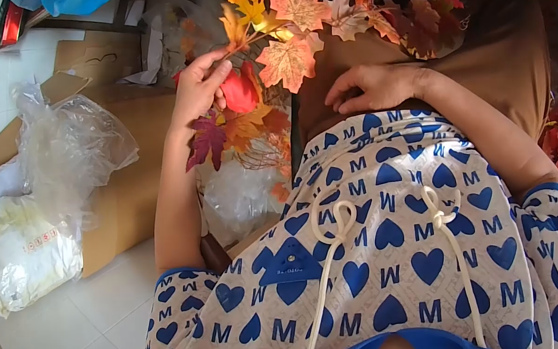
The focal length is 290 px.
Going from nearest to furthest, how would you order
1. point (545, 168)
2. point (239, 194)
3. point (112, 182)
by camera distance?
point (545, 168) < point (112, 182) < point (239, 194)

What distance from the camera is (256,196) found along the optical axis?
1.122m

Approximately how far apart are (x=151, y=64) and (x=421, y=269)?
149.7 cm

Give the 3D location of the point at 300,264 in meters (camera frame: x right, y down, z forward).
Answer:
(0.017, 0.074, 0.228)

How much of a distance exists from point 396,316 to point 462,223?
0.311 ft

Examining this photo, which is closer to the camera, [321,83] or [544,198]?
[544,198]

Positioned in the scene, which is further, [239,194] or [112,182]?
[239,194]

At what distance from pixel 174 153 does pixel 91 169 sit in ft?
1.697

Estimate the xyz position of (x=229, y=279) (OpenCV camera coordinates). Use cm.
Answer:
(-4.8, 9.7, 25.1)

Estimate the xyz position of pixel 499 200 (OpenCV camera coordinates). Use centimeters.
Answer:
(19.3, 2.3, 19.7)

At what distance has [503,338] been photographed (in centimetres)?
11.8

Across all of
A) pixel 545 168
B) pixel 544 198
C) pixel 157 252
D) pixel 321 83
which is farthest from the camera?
pixel 321 83

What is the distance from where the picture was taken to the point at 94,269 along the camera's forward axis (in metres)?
0.945

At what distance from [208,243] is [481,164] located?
1.235 feet

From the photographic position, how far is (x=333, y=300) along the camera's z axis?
7.37 inches

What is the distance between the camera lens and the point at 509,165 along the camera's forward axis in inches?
9.80

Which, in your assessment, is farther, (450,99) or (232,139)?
(232,139)

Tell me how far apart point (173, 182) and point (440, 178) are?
1.094ft

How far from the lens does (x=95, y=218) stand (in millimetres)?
782

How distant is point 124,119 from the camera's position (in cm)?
101.1

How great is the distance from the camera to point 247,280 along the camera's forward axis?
0.249 metres

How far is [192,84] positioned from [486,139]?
387 mm

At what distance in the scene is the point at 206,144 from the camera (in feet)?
1.345
